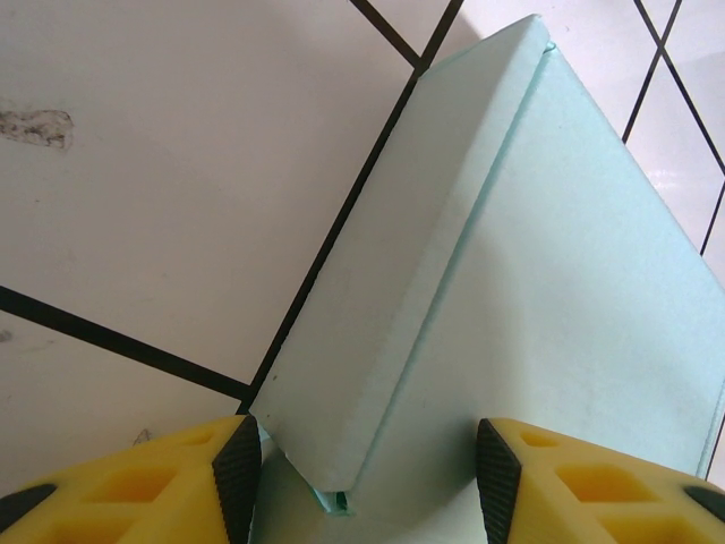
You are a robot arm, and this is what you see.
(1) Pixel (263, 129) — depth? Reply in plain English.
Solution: Pixel (263, 129) sits about 104 mm away.
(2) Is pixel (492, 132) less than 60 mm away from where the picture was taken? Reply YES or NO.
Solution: NO.
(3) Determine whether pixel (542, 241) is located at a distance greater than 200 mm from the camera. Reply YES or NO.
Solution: NO.
